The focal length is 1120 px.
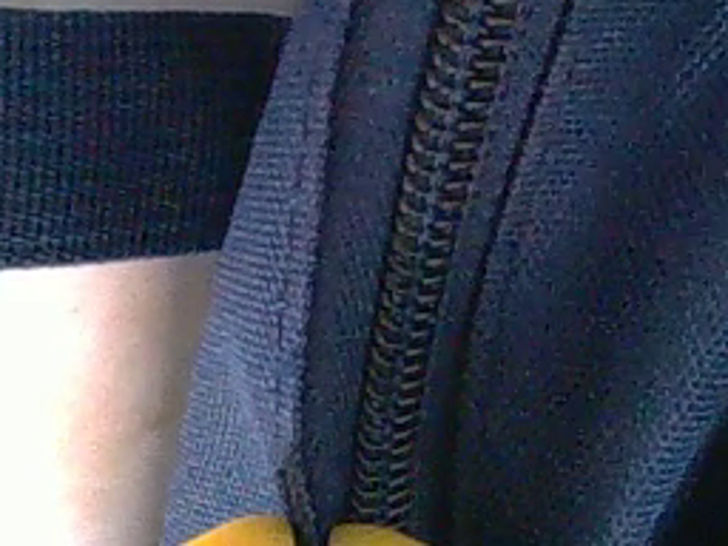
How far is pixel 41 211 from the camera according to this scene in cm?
11.8

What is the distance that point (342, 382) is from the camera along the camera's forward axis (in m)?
0.099

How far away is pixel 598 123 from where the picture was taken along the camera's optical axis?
104mm

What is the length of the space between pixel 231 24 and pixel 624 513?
0.066 m

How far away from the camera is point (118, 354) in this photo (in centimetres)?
13.9

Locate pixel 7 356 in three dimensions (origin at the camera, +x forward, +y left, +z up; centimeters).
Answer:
(12.9, 4.1, -1.0)

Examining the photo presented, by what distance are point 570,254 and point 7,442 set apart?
0.072m

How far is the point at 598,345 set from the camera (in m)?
0.110

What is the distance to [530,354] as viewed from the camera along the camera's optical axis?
10.8cm

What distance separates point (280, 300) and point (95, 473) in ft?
0.197

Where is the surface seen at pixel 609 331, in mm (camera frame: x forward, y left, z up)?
(110, -24, -5)

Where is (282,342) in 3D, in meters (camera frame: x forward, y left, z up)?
(0.099, 0.007, -0.006)

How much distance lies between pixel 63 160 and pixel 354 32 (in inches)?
1.61

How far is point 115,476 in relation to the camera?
0.490ft

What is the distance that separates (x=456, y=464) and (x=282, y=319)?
0.023m

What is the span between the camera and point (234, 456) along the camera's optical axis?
10.9 cm

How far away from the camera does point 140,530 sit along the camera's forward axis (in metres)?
0.157

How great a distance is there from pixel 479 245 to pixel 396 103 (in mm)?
15
